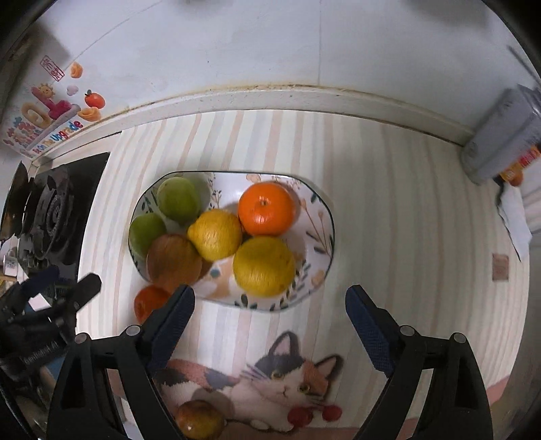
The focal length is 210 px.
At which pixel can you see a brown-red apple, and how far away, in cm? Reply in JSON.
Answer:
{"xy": [173, 259], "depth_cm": 19.8}

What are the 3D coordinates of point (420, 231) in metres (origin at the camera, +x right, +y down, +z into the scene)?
(0.208, 0.001, 0.233)

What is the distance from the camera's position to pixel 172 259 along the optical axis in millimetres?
197

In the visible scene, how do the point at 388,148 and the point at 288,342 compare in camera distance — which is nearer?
the point at 288,342

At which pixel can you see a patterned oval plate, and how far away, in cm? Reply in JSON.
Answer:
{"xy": [321, 217], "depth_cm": 23.1}

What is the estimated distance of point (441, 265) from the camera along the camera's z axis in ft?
0.712

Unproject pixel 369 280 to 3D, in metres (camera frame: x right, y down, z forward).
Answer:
(0.122, 0.061, 0.230)

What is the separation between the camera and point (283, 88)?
0.264 m

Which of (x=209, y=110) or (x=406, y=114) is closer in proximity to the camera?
(x=406, y=114)

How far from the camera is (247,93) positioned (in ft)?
0.909

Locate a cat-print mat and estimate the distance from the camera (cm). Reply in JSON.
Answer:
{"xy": [271, 379], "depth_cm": 21.5}

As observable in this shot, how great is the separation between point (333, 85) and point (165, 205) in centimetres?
29.0

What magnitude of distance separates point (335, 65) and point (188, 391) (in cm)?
50.4

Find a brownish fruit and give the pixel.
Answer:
[200, 420]

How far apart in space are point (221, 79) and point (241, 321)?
0.352m

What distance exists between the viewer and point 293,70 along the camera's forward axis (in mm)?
234

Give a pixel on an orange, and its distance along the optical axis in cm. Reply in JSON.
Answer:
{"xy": [265, 209], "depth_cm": 20.9}

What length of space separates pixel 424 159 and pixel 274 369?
37.6 centimetres

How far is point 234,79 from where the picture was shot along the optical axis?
26.0 cm

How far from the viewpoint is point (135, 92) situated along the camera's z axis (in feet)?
0.881

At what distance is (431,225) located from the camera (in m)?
0.231

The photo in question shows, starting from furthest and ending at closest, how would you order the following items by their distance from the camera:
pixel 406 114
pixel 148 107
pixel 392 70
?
pixel 148 107, pixel 406 114, pixel 392 70
